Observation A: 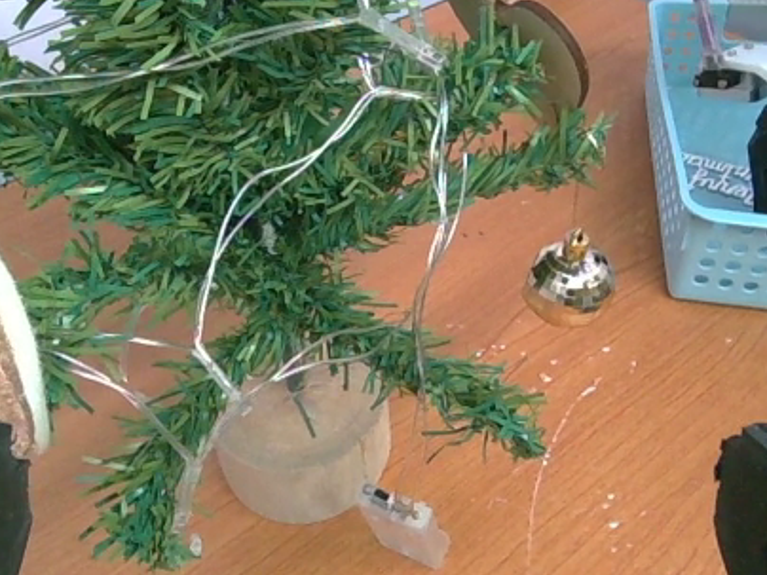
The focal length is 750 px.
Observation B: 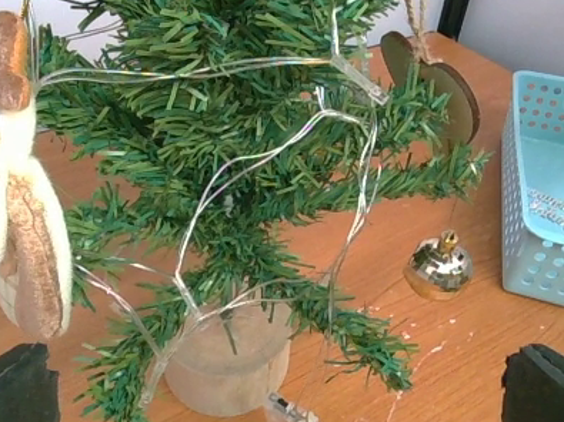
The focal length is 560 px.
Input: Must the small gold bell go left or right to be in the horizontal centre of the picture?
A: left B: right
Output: A
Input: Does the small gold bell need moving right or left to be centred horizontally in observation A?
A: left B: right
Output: A
